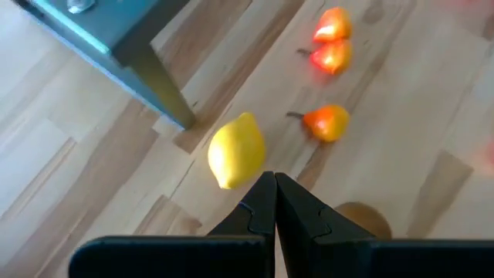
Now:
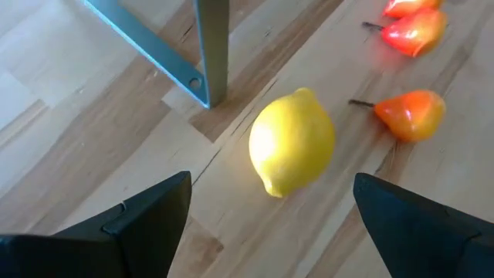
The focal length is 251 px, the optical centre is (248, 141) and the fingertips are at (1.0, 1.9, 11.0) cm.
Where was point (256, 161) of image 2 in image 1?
[212, 168]
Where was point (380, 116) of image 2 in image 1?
[308, 124]
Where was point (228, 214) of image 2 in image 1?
[203, 202]
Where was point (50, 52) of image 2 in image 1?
[72, 102]
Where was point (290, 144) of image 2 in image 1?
[231, 157]
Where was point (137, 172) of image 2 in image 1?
[140, 180]
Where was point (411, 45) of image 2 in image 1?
[328, 67]
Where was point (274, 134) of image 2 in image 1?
[221, 151]
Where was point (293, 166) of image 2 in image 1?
[235, 170]
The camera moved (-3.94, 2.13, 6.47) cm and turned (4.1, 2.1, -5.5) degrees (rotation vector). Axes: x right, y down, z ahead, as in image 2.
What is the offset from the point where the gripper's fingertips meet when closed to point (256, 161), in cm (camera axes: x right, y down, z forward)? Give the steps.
In image 1: (212, 168)
Lens distortion: small
Corrected for the turn = (212, 168) rotated by (-4.1, -2.1, 5.5) degrees = (199, 182)
Disparity in x = 199 − 256 = -57 px
Pixels from centre = 199 − 248 = -49 px
Depth = (focal length × move right − pixels from centre × move ahead) ÷ disparity = (251 × (-3.94) − (-49) × 6.47) ÷ (-57) = (-988.94 − (-317.03)) ÷ (-57) = -671.91 ÷ (-57) = 11.8 cm
Right of the camera = (x − centre x) × depth ÷ focal length = (256 − 248) × 11.8 ÷ 251 = 0.4 cm
Down from the camera = (y − centre y) × depth ÷ focal length = (161 − 141) × 11.8 ÷ 251 = 0.9 cm
Offset = (right, down, depth) − fingertips = (0.4, 0.9, 11.8) − (1.0, 1.9, 11.0) = (-0.6, -1.0, 0.8) cm
Between the fingers? maybe
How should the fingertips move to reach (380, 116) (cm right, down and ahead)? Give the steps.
In image 1: (308, 124)
Lens distortion: small
Corrected for the turn = (308, 124) rotated by (-4.1, -2.1, 5.5) degrees = (299, 147)
Disparity in x = 299 − 380 = -81 px
Pixels from centre = 299 − 248 = 51 px
Depth = (focal length × move right − pixels from centre × move ahead) ÷ disparity = (251 × (-3.94) − 51 × 6.47) ÷ (-81) = (-988.94 − 329.97) ÷ (-81) = -1318.91 ÷ (-81) = 16.3 cm
Right of the camera = (x − centre x) × depth ÷ focal length = (380 − 248) × 16.3 ÷ 251 = 8.6 cm
Down from the camera = (y − centre y) × depth ÷ focal length = (116 − 141) × 16.3 ÷ 251 = -1.6 cm
Offset = (right, down, depth) − fingertips = (8.6, -1.6, 16.3) − (1.0, 1.9, 11.0) = (7.6, -3.5, 5.3) cm
Between the fingers? no
